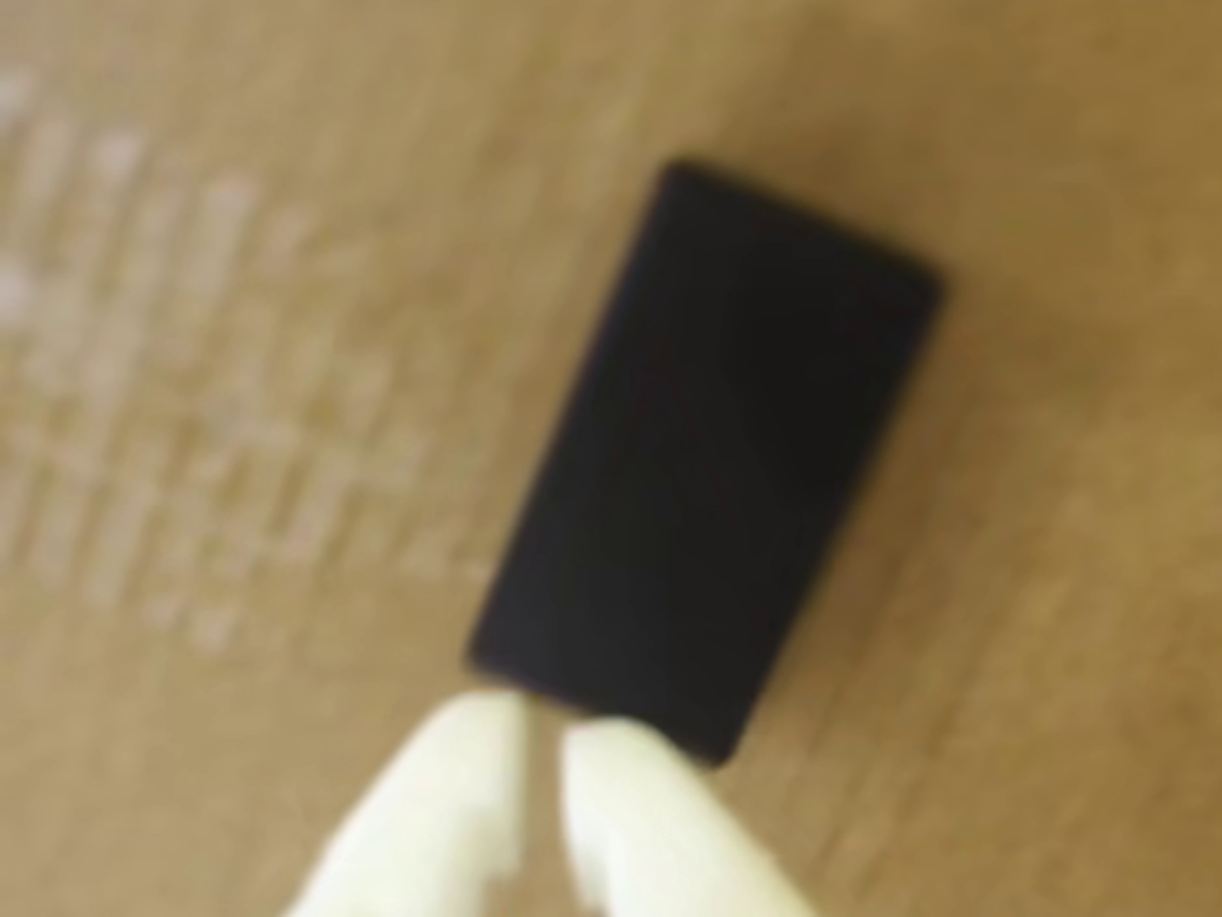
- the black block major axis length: 1.5 inches
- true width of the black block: 0.8 inches
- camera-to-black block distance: 6.1 inches
